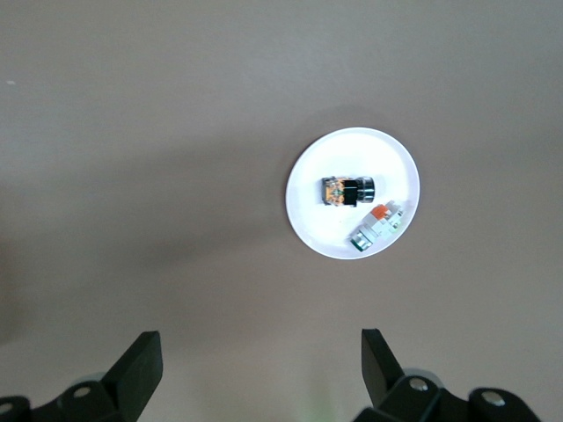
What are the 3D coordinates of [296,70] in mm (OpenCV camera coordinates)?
(17, -178, 427)

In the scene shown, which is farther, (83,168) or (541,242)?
(541,242)

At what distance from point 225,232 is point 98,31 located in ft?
0.946

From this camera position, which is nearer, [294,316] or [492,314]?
[294,316]

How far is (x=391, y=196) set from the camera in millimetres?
484

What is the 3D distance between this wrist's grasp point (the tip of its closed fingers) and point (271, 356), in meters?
0.423

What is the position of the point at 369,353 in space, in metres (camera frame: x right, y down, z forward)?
(0.034, 0.056, 0.133)

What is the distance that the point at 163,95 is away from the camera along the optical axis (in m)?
0.420

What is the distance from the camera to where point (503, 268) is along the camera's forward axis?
1.783 ft

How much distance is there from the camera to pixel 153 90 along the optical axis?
417 millimetres

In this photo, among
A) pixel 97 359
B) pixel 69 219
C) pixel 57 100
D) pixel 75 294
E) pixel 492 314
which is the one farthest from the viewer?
pixel 492 314

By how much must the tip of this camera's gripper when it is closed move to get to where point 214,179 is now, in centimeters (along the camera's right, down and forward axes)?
(-8.2, -10.3, 29.3)

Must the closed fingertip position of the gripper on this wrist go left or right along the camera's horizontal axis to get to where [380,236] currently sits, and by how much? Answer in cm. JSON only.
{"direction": "right", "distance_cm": 14.4}

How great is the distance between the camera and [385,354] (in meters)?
0.123

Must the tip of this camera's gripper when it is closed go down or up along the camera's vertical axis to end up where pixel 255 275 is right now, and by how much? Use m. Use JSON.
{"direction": "down", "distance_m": 0.034}

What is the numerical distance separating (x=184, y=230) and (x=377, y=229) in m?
0.266

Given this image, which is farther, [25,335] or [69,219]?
[25,335]

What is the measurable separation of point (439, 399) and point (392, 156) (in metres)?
0.405

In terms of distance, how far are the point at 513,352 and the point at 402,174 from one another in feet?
1.335

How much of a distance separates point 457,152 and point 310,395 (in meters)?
0.459

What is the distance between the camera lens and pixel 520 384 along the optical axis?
0.623 metres

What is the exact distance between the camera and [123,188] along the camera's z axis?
17.64 inches

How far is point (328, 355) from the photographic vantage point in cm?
56.0

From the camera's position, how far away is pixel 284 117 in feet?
1.451

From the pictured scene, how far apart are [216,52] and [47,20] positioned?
191 millimetres

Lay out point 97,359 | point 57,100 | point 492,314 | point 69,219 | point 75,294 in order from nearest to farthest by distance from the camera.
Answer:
point 57,100, point 69,219, point 75,294, point 97,359, point 492,314

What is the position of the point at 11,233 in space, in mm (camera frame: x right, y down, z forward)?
(-364, 28, 451)
